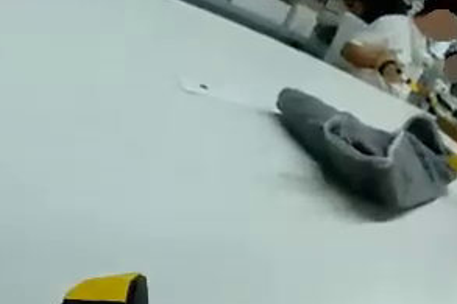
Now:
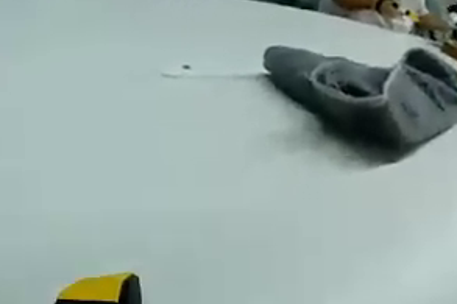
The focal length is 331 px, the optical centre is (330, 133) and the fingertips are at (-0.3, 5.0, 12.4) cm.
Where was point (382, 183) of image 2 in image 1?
[372, 239]
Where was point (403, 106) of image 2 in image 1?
[402, 172]
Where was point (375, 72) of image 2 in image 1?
[380, 134]
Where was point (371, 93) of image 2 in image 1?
[376, 153]
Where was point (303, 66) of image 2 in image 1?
[315, 114]
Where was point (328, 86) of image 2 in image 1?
[340, 139]
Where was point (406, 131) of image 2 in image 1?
[400, 195]
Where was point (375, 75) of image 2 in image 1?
[380, 137]
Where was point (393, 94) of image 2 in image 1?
[397, 159]
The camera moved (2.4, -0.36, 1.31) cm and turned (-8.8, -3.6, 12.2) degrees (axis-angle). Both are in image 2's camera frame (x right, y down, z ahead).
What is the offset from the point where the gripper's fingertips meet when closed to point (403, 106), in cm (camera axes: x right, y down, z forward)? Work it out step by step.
In image 1: (402, 172)
Lens distortion: small
Without the rotation = (402, 172) rotated by (8.8, 3.6, -12.2) degrees = (425, 103)
Disparity in x = 425 − 403 = 22 px
Pixels from centre = 425 − 330 = 95 px
Depth = (focal length × move right − pixels from centre × move ahead) / disparity = (331 × 2.4 − 95 × 1.31) / 22 = (794.4 − 124.45) / 22 = 669.95 / 22 = 30.5 cm
Right of the camera = (x − centre x) × depth / focal length = (403 − 330) × 30.5 / 331 = 6.7 cm
Down from the camera = (y − centre y) × depth / focal length = (106 − 133) × 30.5 / 331 = -2.5 cm
From the fingertips = (right, down, depth) − fingertips = (6.7, -2.5, 30.5) − (-0.3, 5.0, 12.4) = (7.0, -7.5, 18.1) cm
Between the fingers? no
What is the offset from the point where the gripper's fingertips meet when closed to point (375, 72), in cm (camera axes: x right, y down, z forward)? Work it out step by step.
In image 1: (380, 134)
Lens distortion: small
Without the rotation = (380, 134) rotated by (8.8, 3.6, -12.2) degrees = (396, 70)
Disparity in x = 396 − 375 = 21 px
Pixels from centre = 396 − 330 = 66 px
Depth = (focal length × move right − pixels from centre × move ahead) / disparity = (331 × 2.4 − 66 × 1.31) / 21 = (794.4 − 86.46) / 21 = 707.94 / 21 = 33.7 cm
Right of the camera = (x − centre x) × depth / focal length = (375 − 330) × 33.7 / 331 = 4.6 cm
Down from the camera = (y − centre y) × depth / focal length = (72 − 133) × 33.7 / 331 = -6.2 cm
From the fingertips = (right, down, depth) − fingertips = (4.6, -6.2, 33.7) − (-0.3, 5.0, 12.4) = (4.9, -11.2, 21.3) cm
Between the fingers? no
